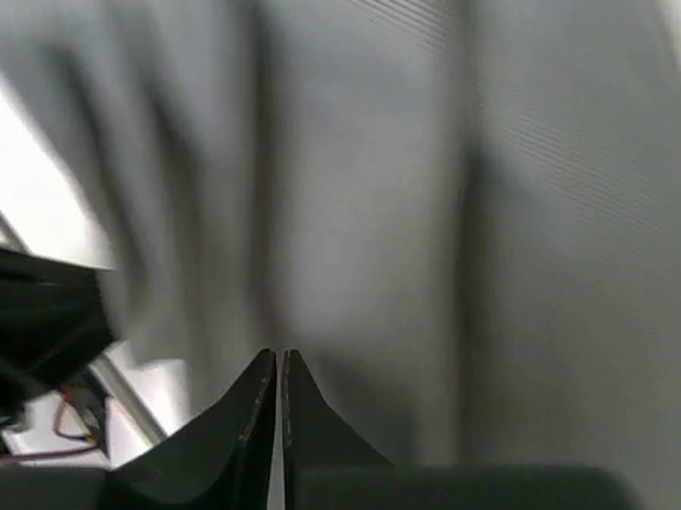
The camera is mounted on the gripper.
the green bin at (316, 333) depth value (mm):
can't see any green bin
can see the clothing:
yep
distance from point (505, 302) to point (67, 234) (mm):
356
